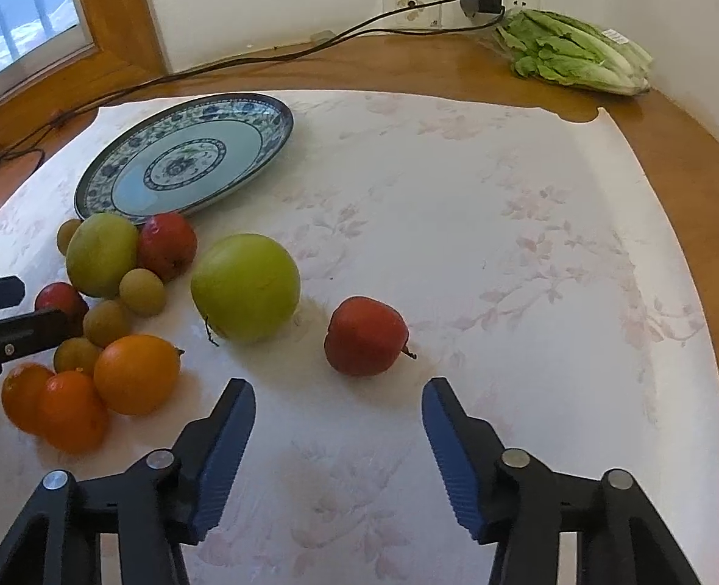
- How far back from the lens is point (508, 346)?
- 0.152 m
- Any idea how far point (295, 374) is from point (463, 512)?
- 0.095 m
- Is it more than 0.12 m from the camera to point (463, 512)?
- no
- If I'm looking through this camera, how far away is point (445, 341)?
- 0.157 m
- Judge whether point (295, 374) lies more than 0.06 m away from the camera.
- yes
